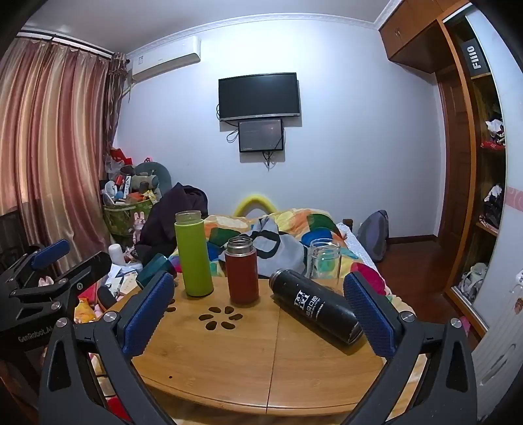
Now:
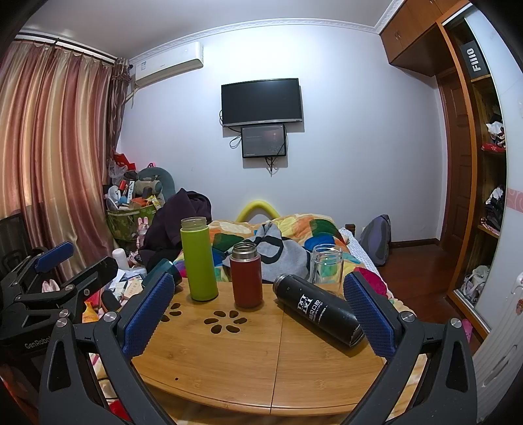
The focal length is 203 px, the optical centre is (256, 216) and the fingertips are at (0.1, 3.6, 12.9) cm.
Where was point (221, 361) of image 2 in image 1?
[216, 359]
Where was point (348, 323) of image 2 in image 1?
[347, 321]
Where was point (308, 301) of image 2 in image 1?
[305, 297]
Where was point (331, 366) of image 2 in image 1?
[329, 364]
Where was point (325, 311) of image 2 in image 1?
[322, 308]
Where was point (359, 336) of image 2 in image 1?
[358, 333]
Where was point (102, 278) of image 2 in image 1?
[96, 272]
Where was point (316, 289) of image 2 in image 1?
[314, 284]
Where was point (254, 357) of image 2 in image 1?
[250, 354]
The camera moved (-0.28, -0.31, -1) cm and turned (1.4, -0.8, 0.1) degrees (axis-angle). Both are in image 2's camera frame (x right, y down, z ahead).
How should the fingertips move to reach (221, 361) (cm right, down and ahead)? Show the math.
In image 1: (216, 359)
Lens distortion: too large to triangulate
Depth ≈ 24.3 cm
Right of the camera ≈ -5.2 cm
Down from the camera ≈ 21.7 cm
From the fingertips = (right, down, depth) - fingertips = (-5.2, 21.7, 24.3) - (0.1, 3.6, 12.9) = (-5.3, 18.1, 11.4) cm
Would closing now pinch that exact spot? no
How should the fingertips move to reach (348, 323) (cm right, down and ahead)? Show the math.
In image 1: (347, 321)
Lens distortion: too large to triangulate
Depth ≈ 24.3 cm
Right of the camera ≈ 13.4 cm
Down from the camera ≈ 15.6 cm
From the fingertips = (right, down, depth) - fingertips = (13.4, 15.6, 24.3) - (0.1, 3.6, 12.9) = (13.3, 12.0, 11.4) cm
Would closing now pinch that exact spot? no
